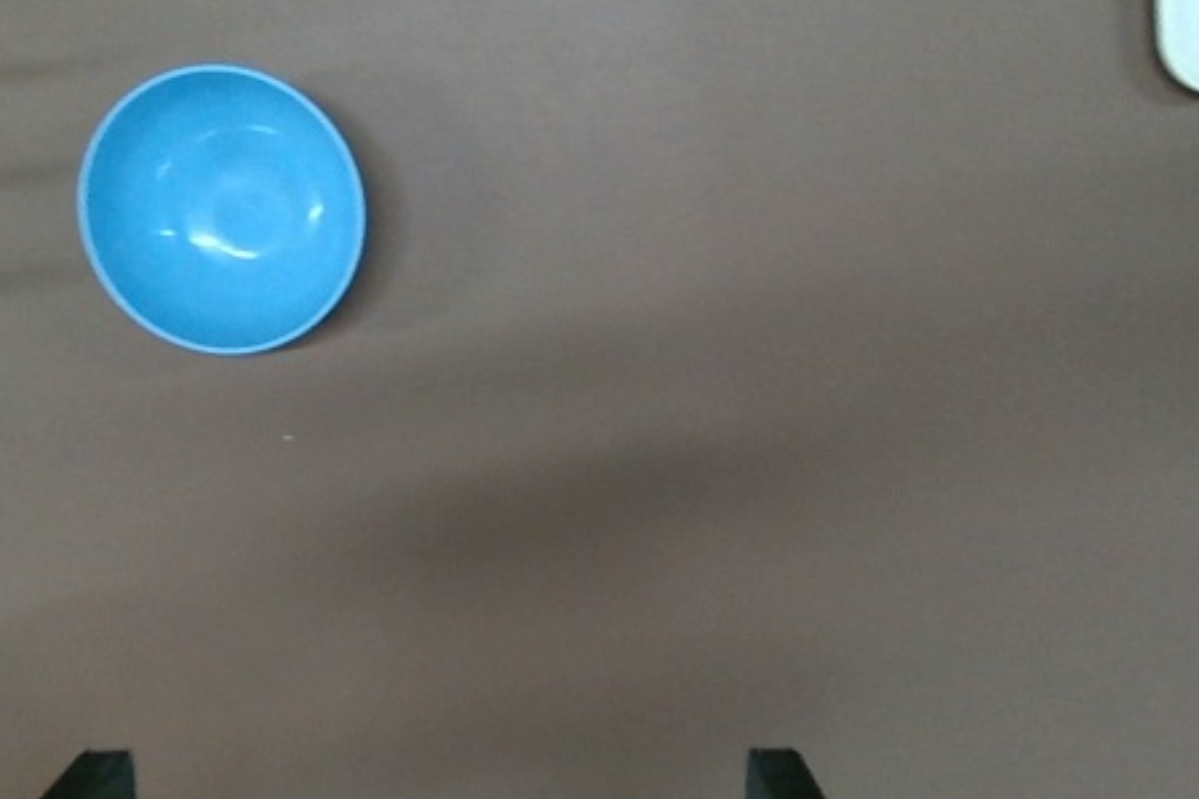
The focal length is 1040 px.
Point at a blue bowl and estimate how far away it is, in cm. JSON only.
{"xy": [222, 209], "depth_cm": 52.1}
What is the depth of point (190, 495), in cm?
56.7
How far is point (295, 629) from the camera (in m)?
0.583
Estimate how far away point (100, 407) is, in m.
0.558
